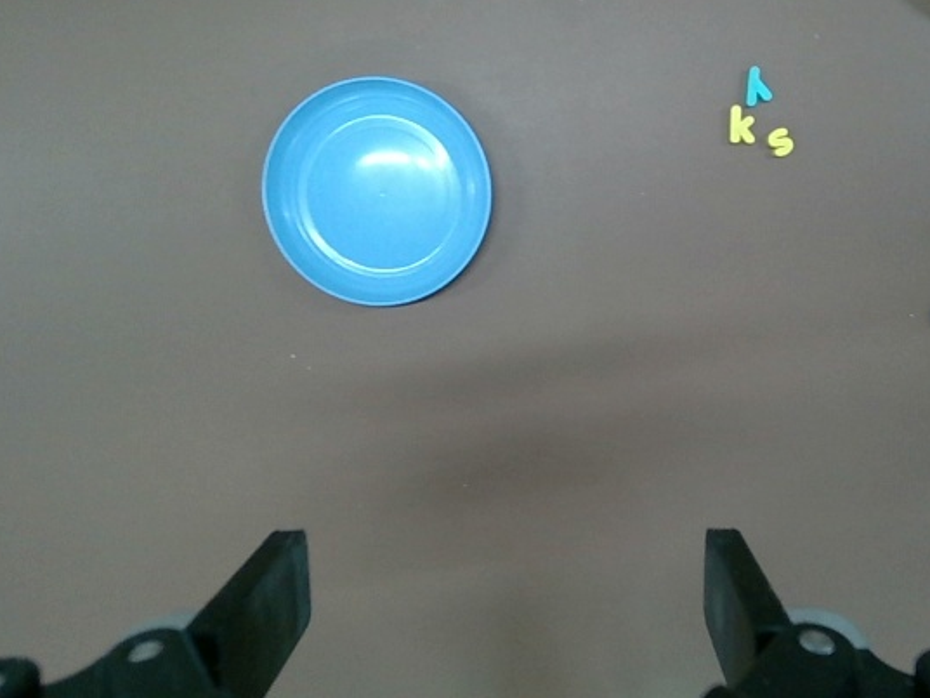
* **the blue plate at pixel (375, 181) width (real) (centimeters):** 19.7
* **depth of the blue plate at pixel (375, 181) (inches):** 23.6
